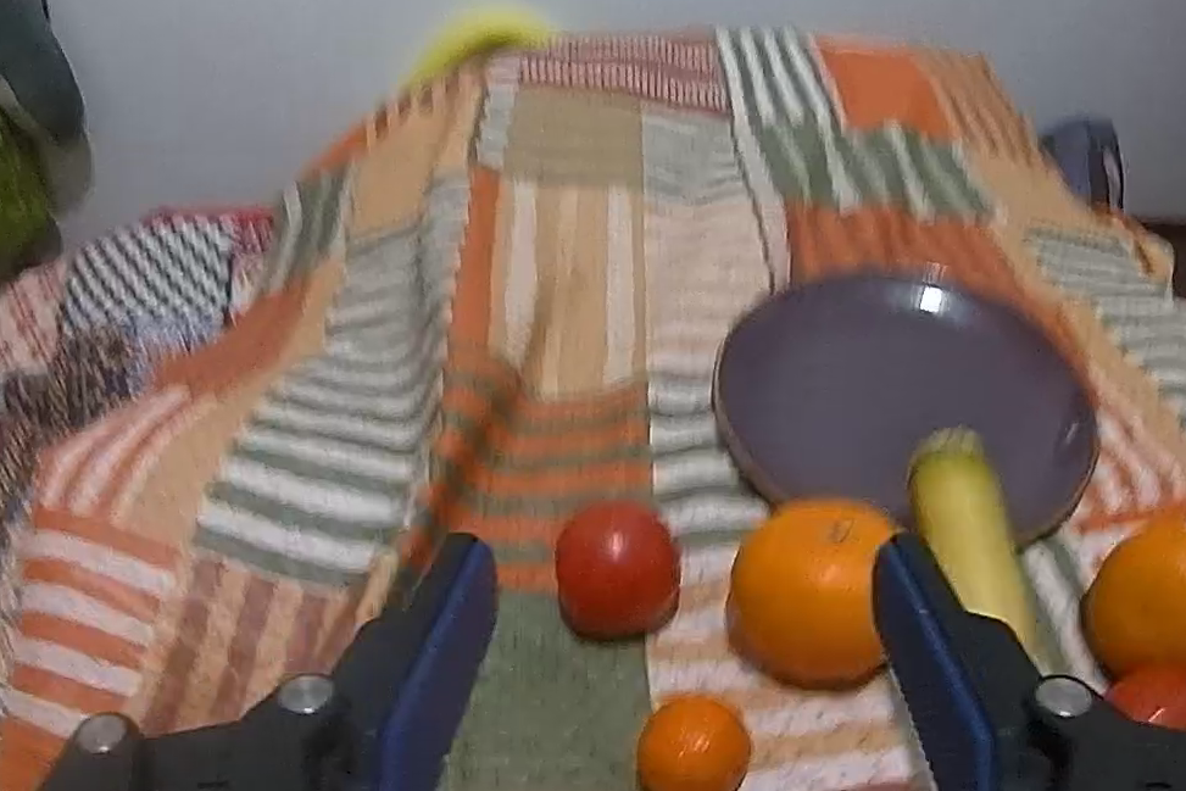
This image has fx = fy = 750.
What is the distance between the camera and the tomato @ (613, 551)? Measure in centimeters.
Around 25.9 cm.
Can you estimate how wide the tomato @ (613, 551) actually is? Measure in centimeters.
Around 4.5 cm.
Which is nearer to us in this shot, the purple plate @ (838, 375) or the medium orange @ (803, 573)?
The medium orange.
